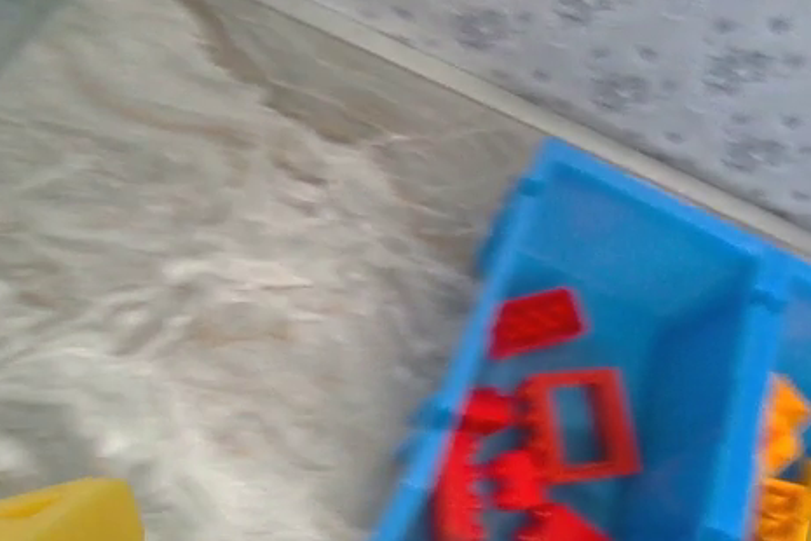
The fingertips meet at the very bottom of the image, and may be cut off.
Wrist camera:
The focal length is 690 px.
The small red lego seen at 557,536, left of the hand or right of it?
=> right
How much more must the gripper move forward for its fingers to be level with the small red lego seen at 557,536?
=> 8.2 in
